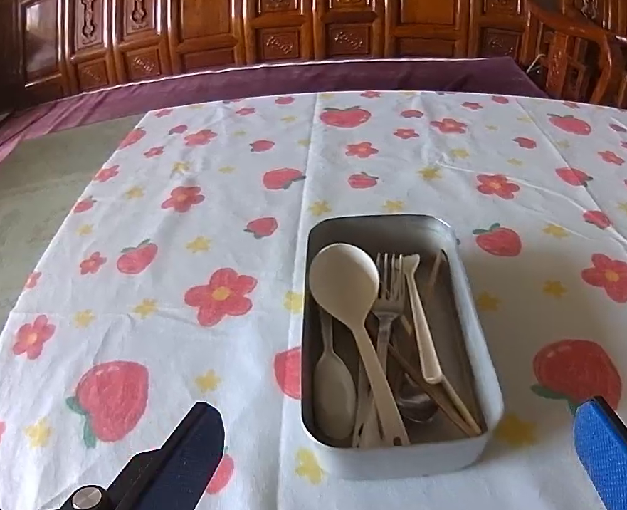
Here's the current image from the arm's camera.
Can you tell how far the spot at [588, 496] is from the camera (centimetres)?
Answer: ~21.8cm.
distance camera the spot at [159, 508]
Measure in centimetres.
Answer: ~7.8cm.
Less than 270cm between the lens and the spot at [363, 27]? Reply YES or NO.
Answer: YES.
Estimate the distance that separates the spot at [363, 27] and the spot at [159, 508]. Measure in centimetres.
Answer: ~139.5cm.
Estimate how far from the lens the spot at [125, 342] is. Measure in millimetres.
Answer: ~367mm.
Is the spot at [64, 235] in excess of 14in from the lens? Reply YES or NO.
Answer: YES.
